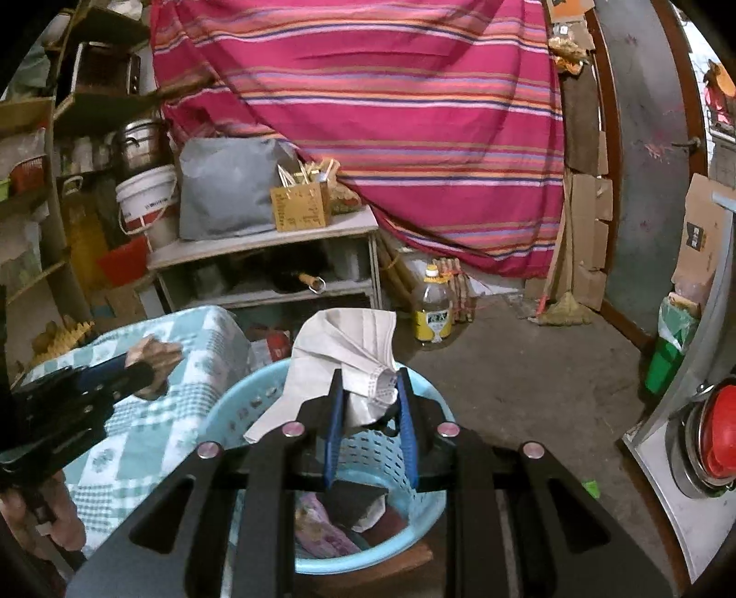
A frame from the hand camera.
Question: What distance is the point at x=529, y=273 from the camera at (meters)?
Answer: 1.296 meters

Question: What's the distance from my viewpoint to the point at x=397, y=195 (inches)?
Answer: 40.9 inches

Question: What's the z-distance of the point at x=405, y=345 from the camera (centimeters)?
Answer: 116.2 centimeters

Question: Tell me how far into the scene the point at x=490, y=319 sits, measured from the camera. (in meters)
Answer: 1.273 meters

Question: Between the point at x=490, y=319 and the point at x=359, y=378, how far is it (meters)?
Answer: 1.297 meters

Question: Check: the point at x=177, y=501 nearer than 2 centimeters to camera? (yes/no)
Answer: no

